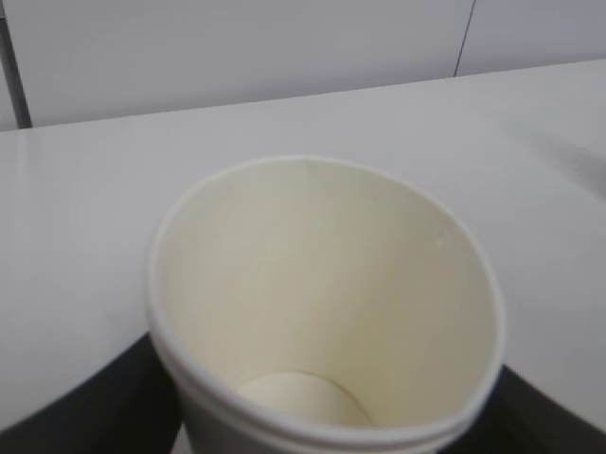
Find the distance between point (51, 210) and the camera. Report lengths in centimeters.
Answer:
23.0
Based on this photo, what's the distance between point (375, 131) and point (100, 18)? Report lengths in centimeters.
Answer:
19.4
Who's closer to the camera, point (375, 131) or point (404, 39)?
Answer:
point (375, 131)
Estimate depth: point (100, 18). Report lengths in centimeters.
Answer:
29.2
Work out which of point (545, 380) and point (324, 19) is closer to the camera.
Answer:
point (545, 380)
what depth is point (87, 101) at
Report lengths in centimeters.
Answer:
31.4
